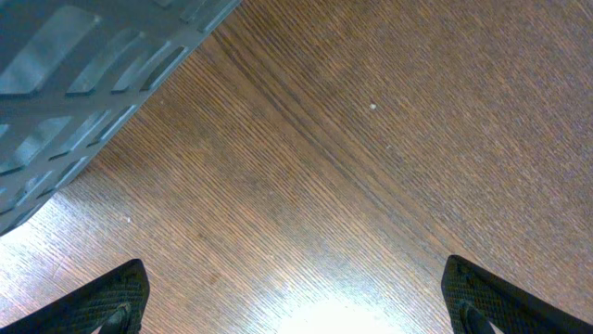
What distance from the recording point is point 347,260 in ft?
0.67

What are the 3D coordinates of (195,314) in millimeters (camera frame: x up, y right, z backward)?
(-105, -72, -214)

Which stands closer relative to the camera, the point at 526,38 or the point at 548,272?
the point at 526,38

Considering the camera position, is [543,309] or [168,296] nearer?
[543,309]

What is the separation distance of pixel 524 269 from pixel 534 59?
137 mm

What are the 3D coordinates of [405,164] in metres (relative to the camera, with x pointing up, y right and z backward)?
(0.002, 0.069, -0.191)

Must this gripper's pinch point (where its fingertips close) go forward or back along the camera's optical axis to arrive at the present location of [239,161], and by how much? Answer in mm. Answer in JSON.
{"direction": "forward", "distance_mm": 97}

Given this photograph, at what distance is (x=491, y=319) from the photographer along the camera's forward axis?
2.83 inches

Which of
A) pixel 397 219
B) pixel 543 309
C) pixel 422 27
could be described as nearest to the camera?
pixel 543 309

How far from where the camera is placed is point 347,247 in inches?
7.97

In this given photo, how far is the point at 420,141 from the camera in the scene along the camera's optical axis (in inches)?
7.42

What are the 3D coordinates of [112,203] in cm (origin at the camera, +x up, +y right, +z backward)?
(-2.4, -12.3, -19.9)

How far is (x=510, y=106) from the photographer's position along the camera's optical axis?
7.23 inches

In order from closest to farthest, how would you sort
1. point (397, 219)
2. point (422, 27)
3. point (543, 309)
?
point (543, 309) → point (422, 27) → point (397, 219)

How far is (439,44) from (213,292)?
0.715 feet

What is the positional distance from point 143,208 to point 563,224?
0.28 metres

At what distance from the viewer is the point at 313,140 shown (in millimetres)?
189

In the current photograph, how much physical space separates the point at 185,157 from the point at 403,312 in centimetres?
18.3

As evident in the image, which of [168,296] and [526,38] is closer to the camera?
[526,38]

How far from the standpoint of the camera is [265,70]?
182 millimetres

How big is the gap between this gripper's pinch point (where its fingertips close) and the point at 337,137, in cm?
11.1

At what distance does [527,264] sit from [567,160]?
0.07 metres

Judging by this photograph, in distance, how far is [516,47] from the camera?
0.581ft

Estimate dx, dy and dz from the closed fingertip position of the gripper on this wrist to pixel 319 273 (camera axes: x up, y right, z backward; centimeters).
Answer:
(-3.8, 1.6, -11.1)

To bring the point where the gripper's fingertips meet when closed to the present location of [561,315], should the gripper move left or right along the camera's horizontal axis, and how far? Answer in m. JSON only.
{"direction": "right", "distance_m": 0.054}

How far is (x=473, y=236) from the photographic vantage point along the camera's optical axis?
20.0cm

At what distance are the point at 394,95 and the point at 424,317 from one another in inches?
6.16
